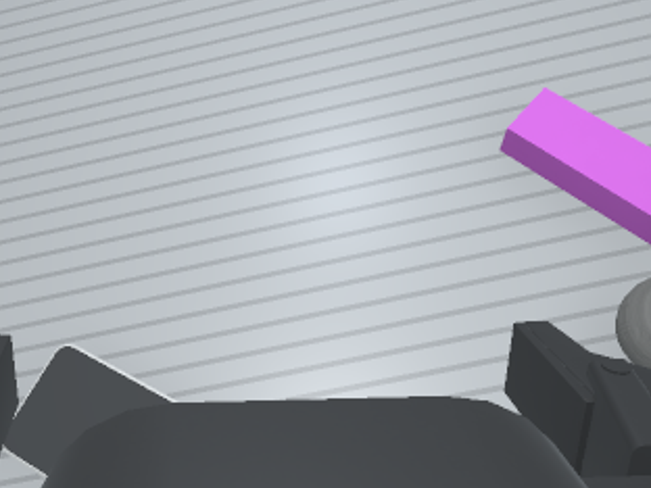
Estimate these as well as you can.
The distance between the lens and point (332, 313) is 46.0 cm.
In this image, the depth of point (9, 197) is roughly 49.8 cm.
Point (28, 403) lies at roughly 43.0 cm from the camera.
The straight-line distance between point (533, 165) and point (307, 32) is 18.3 cm.
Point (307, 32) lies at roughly 54.8 cm from the camera.
